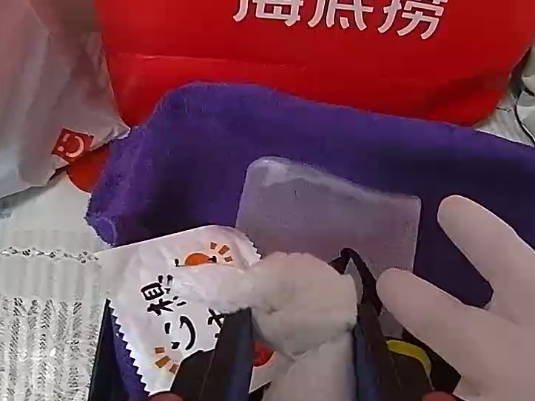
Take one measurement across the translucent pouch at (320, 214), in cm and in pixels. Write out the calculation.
True size ≈ 8.9 cm
Endpoints: (240, 199), (417, 234)
Size in the image = √((417 - 240)² + (234 - 199)²) = 180 px
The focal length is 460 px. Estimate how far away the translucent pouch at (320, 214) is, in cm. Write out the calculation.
Depth = focal length × true size / size in the image = 460 × 8.9 / 180 = 22.7 cm
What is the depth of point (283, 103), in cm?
22.6
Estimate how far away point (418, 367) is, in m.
0.093
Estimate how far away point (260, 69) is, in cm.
22.0
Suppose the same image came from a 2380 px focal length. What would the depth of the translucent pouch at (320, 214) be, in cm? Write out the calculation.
Depth = focal length × true size / size in the image = 2380 × 8.9 / 180 = 117.7 cm
